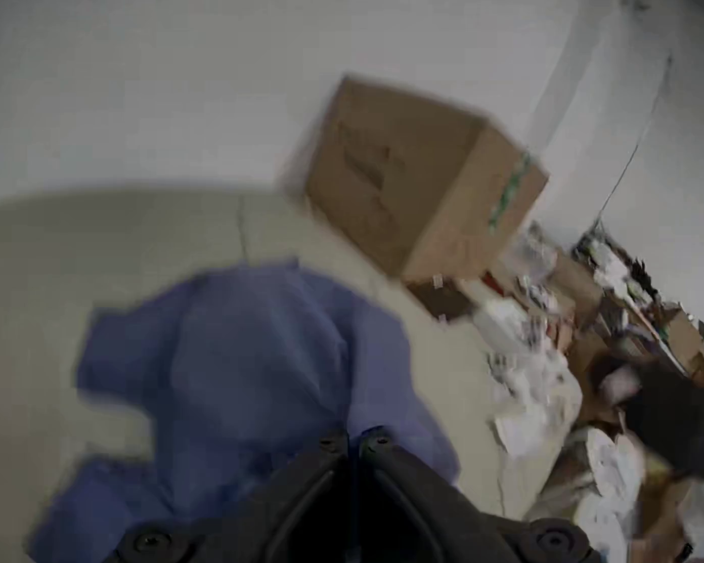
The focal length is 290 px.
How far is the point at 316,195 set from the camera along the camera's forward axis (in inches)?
40.43

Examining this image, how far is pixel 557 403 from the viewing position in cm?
59.9

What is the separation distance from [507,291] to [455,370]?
2.021 feet

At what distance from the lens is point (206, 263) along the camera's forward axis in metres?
0.541

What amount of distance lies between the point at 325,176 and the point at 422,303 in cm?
56.8

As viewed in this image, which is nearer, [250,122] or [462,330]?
[462,330]

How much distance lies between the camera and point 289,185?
106.5 cm

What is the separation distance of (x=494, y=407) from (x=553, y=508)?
66.3 cm

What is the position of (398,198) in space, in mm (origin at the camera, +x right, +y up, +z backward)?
(121, 221, -734)

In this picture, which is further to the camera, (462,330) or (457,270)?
(457,270)

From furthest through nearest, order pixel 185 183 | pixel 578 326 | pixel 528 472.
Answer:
pixel 578 326
pixel 185 183
pixel 528 472

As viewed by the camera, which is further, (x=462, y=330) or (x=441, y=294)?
(x=441, y=294)

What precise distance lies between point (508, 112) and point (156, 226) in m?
1.882

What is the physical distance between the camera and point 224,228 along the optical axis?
2.207 feet

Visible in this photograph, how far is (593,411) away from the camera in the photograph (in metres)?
0.791

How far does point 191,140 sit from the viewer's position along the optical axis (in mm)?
743

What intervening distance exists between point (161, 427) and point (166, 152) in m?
0.815

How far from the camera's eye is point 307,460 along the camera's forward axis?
78mm

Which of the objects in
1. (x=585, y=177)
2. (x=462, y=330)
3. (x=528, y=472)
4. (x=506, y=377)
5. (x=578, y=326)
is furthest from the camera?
(x=585, y=177)

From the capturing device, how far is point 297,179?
1.072 meters

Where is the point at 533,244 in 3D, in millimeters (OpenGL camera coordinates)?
(814, 182, -1130)

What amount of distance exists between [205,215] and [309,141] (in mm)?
510

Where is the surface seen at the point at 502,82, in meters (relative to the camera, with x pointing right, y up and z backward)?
(0.825, 1.133, -1.222)
